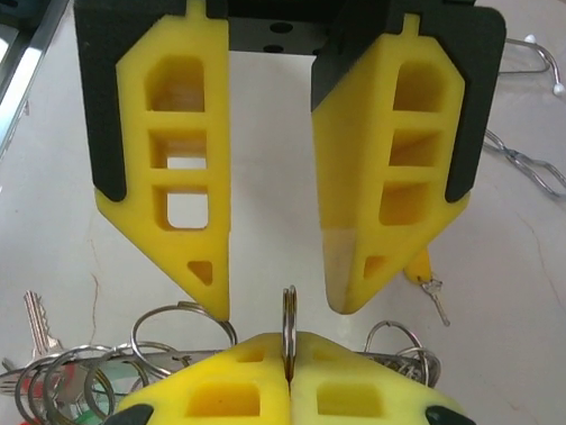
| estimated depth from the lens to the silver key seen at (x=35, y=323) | 21.6 cm |
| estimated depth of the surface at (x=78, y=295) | 22.8 cm |
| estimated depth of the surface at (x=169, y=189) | 8.7 cm |
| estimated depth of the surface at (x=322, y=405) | 7.0 cm |
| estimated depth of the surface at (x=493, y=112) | 44.0 cm |
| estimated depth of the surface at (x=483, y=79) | 8.9 cm |
